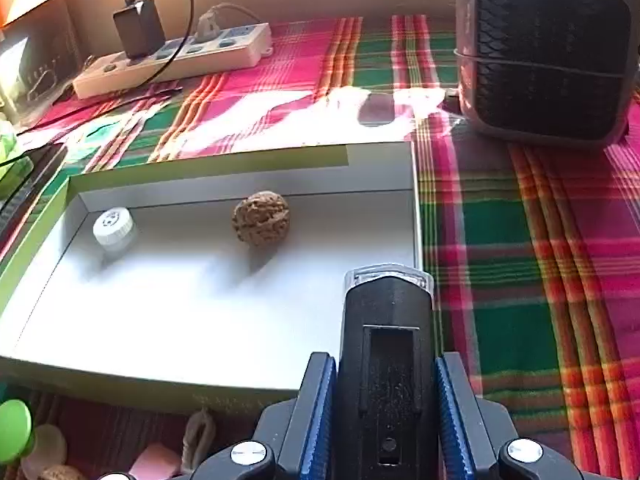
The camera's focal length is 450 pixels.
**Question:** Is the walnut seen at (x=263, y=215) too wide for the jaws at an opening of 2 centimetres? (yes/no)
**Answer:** Yes.

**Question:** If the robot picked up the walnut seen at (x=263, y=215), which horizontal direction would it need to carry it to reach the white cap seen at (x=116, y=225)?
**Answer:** Left.

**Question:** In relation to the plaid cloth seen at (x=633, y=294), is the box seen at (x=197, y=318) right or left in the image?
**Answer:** Left.

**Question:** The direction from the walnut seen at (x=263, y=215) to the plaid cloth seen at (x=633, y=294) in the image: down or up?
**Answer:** Down.

